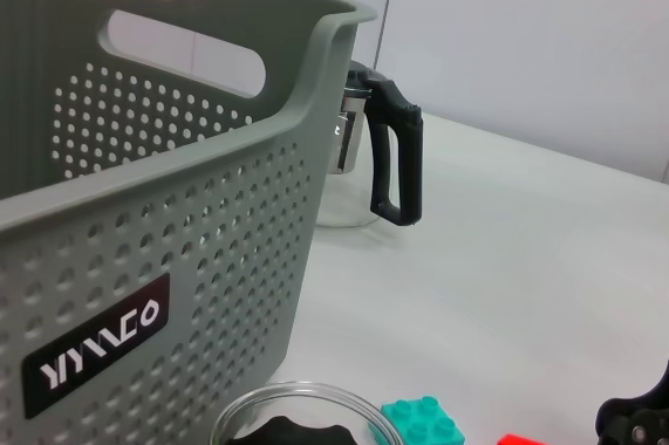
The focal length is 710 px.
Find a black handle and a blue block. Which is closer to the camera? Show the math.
Black handle: pixel (388, 110), depth ≈ 52.8 cm
Blue block: pixel (430, 432), depth ≈ 35.0 cm
Comparison: 35.0 < 52.8
Closer: blue block
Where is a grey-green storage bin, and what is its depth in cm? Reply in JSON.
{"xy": [149, 217], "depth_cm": 21.7}
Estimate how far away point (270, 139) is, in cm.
26.5
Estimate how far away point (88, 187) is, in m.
0.183
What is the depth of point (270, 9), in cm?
36.8
